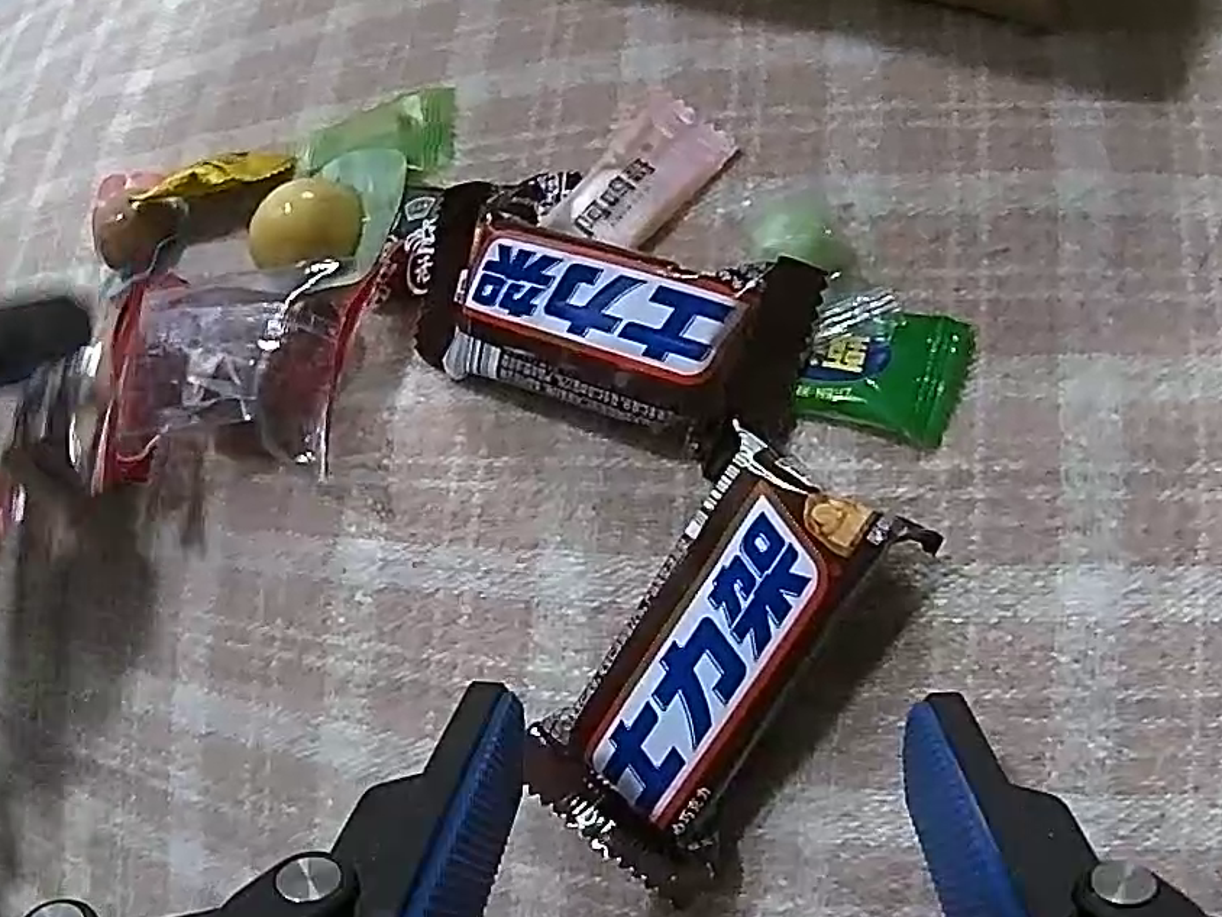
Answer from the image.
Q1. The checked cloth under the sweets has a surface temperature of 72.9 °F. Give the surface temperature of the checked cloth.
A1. 72.9 °F

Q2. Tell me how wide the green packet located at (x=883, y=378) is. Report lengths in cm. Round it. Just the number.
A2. 3

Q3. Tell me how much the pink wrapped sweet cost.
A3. I can't tell its price from the photo.

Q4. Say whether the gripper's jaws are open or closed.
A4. They are open.

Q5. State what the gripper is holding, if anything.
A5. The gripper doesn't appear to be holding anything.

